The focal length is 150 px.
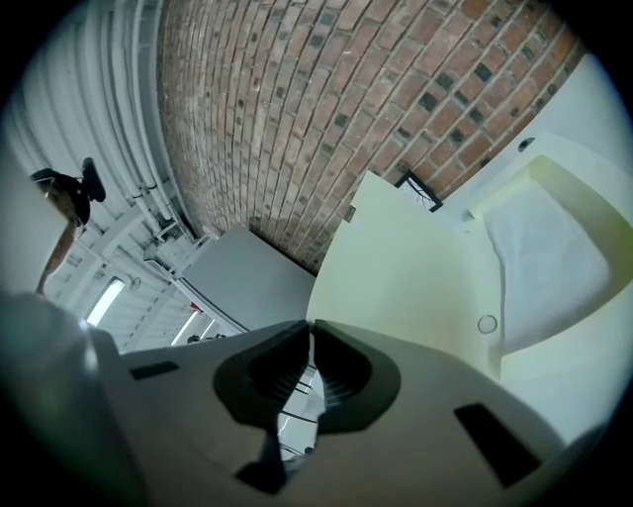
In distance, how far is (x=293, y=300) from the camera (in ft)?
2.825

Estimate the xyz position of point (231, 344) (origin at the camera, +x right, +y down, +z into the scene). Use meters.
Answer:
(-0.042, 0.049, 0.063)

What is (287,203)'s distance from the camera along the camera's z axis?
0.732m

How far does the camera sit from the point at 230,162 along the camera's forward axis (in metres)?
0.688

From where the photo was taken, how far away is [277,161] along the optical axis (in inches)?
22.76

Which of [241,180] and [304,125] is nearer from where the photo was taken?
[304,125]

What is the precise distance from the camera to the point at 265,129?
0.484 meters

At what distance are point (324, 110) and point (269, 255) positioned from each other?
81.3 cm

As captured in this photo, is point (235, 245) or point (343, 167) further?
point (235, 245)

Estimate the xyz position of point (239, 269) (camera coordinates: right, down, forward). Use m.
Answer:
(-0.440, 0.123, 0.824)

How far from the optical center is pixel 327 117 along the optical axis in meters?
0.380

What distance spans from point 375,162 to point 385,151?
0.163ft

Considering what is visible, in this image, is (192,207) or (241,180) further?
(192,207)

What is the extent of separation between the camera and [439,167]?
33.3 cm

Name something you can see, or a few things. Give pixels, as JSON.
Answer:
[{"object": "white sheet", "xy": [545, 248]}, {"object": "small round snap", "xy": [486, 324]}]

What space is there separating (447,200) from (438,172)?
0.292 feet

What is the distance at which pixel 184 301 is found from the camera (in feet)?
10.686

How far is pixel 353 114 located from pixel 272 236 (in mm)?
840
